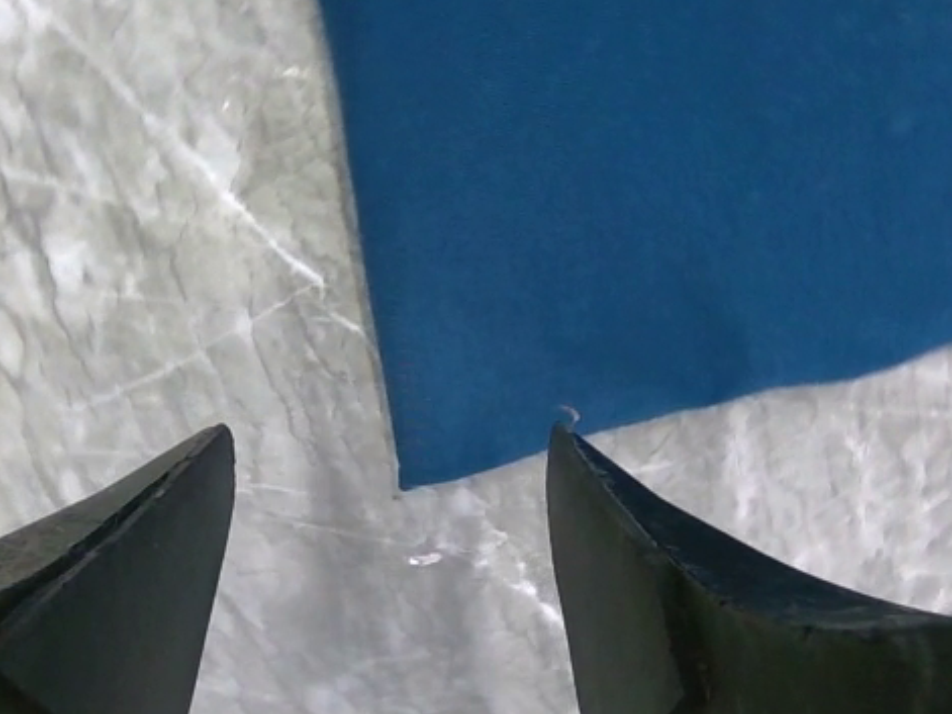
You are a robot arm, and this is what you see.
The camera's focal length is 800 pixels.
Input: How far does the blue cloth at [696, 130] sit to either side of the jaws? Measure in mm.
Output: 75 millimeters right.
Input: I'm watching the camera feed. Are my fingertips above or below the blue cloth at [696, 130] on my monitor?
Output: Below.
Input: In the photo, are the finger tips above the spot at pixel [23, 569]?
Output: Yes.
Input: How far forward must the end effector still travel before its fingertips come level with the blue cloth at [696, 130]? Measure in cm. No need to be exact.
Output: 9 centimeters.
